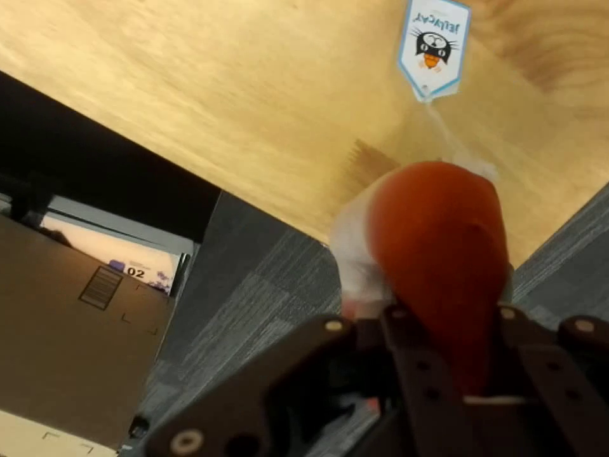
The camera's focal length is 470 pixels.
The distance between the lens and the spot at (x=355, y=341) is 12 centimetres.
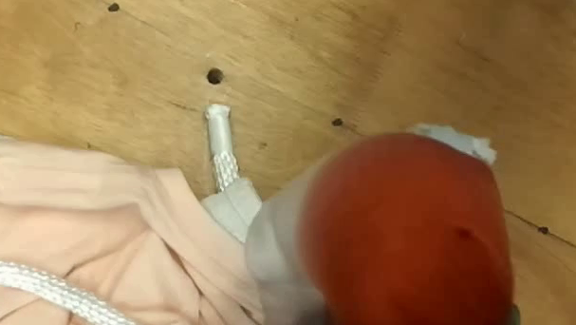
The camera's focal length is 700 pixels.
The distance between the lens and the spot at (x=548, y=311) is 43 centimetres.
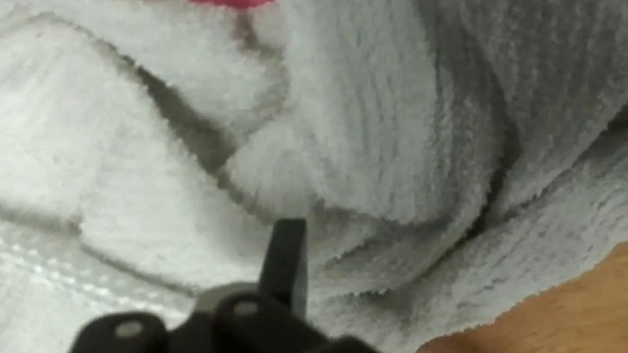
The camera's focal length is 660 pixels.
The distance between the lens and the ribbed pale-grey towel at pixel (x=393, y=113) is 16 centimetres.
